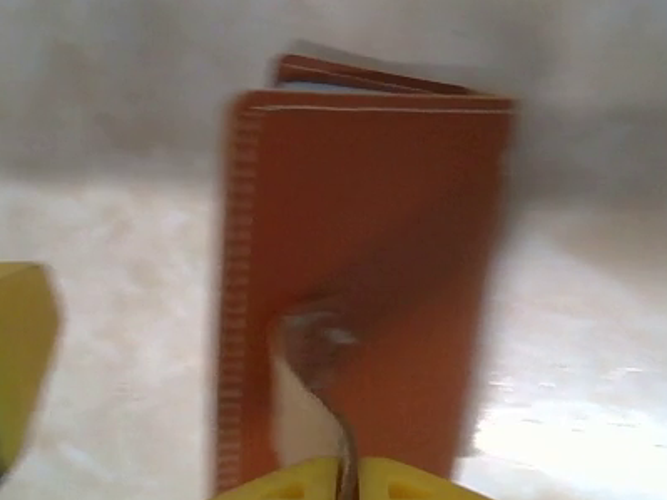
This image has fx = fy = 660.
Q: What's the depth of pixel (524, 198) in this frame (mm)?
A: 174 mm
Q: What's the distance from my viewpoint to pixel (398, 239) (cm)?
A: 14.0 cm
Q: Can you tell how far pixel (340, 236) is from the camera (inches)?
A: 5.0 in
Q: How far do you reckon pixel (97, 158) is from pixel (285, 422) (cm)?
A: 15.4 cm
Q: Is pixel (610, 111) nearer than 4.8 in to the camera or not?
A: no
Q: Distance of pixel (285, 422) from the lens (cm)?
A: 12.5 cm
